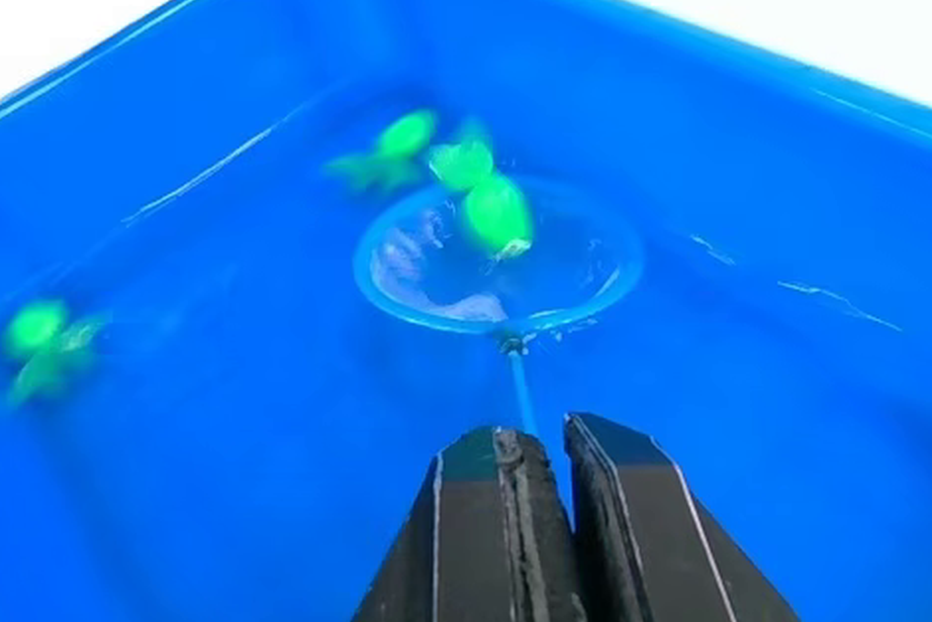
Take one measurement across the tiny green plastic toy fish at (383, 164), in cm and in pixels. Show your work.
Real size ≈ 3.4 cm
Edge pixels: (351, 185), (432, 135)
Apparent size = √((432 - 351)² + (185 - 135)²) = 95 px
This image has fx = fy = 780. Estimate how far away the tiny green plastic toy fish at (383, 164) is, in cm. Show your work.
Distance from the camera = focal length × real size / apparent size = 780 × 3.4 / 95 = 27.9 cm
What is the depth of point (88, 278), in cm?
25.9
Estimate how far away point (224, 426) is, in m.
0.220
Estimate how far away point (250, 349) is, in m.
0.238
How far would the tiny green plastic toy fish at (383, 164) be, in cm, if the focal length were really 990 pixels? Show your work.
Distance from the camera = focal length × real size / apparent size = 990 × 3.4 / 95 = 35.4 cm
